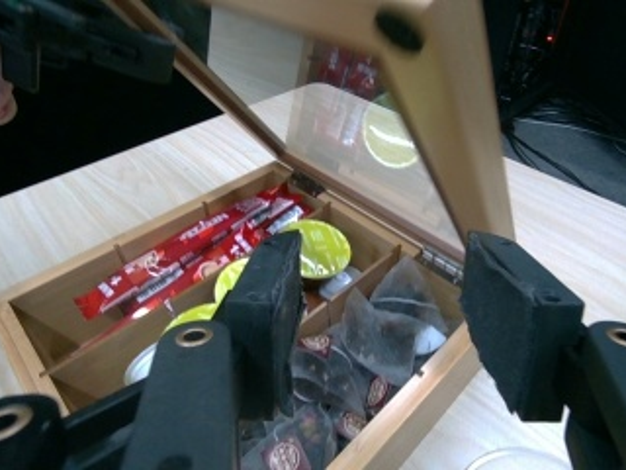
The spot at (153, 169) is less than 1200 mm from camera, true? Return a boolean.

true

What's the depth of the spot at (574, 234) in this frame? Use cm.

40.6 cm

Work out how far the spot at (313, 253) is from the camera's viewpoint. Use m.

0.290 m

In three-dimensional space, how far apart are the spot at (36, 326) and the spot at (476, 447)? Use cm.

29.0 cm

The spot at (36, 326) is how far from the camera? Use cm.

28.2 cm

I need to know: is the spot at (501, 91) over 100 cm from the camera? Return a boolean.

true

